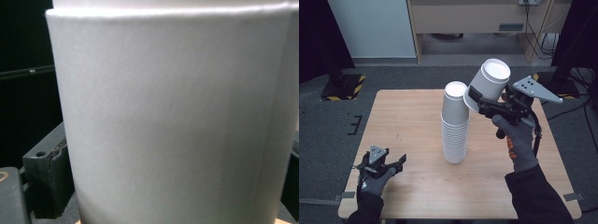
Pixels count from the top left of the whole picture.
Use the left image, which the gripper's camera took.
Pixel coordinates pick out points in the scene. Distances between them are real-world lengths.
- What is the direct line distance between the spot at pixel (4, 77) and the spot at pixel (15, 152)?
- 17.1 inches
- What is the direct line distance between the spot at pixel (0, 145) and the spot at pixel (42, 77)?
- 17.3 inches
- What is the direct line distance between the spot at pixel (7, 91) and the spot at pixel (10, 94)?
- 0.6 inches
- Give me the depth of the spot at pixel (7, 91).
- 42.8 inches
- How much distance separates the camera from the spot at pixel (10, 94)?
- 43.3 inches
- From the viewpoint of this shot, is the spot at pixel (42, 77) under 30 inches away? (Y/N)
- N
